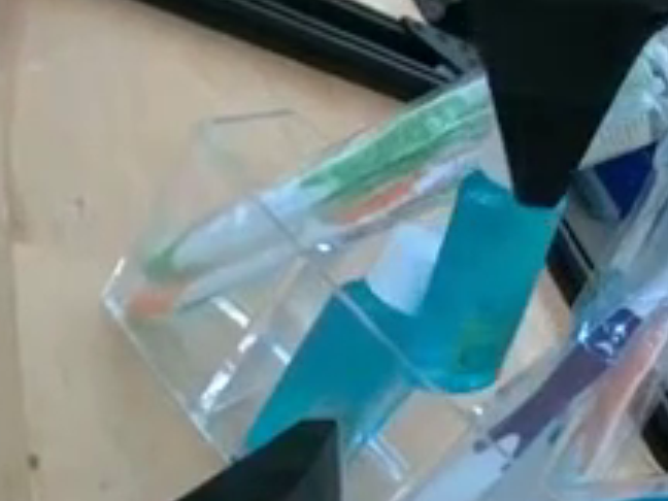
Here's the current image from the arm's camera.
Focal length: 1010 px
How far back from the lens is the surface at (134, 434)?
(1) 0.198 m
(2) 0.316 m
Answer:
(2) 0.316 m
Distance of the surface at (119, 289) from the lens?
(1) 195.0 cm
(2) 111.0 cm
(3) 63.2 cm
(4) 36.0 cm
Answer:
(4) 36.0 cm
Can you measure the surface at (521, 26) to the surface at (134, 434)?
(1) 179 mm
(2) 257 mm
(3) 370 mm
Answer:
(1) 179 mm
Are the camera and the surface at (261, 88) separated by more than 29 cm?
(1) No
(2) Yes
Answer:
(2) Yes
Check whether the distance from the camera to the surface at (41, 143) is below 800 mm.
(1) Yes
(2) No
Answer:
(1) Yes
